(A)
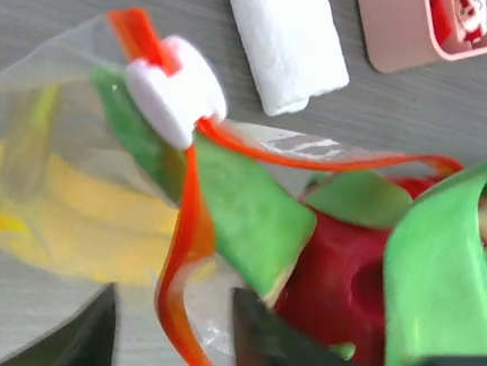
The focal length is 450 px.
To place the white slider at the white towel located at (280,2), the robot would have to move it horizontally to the right in the image.
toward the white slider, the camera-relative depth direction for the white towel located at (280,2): closer
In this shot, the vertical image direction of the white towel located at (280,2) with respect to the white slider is up.
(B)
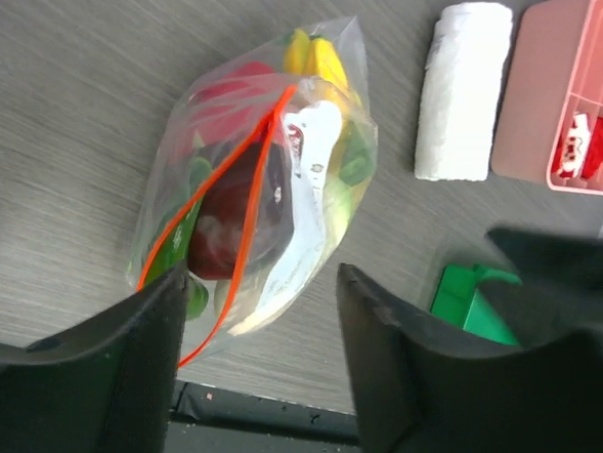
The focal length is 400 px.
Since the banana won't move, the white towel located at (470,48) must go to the left in the image to meet it.
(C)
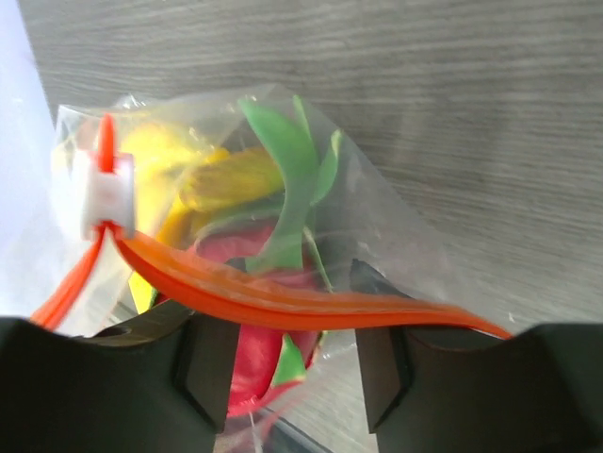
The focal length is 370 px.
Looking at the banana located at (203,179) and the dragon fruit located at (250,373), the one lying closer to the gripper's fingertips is the dragon fruit.
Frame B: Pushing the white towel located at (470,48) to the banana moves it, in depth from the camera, closer
